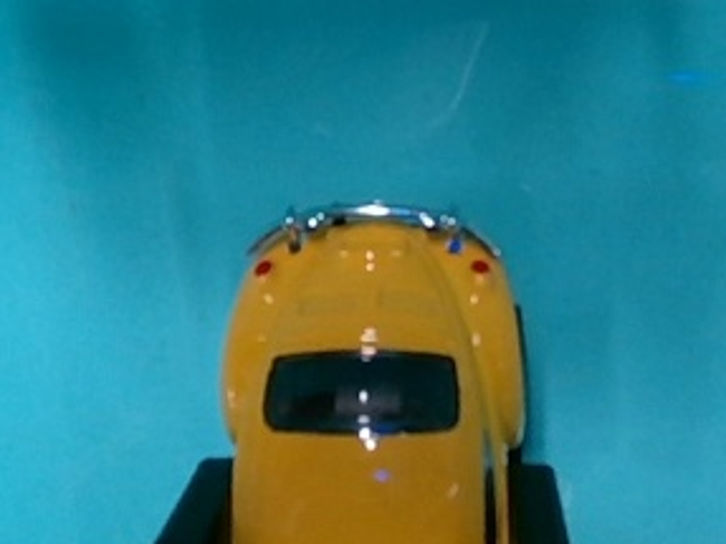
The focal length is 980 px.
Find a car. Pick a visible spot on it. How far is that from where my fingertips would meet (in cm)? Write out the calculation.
Where the fingertips would meet: at (382, 520), depth ≈ 16.4 cm
Car: at (375, 342), depth ≈ 14.0 cm
Ahead = object depth - fingertip depth = 14.0 - 16.4 = -2.4 cm
Right of the fingertips ≈ 0.1 cm
Down from the fingertips ≈ -3.4 cm
Straight-line distance = √(ahead² + right² + down²) = √((-2.4)² + 0.1² + (-3.4)²) = 4.2 cm
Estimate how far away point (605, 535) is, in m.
0.17
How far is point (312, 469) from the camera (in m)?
0.14
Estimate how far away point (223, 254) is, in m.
0.18
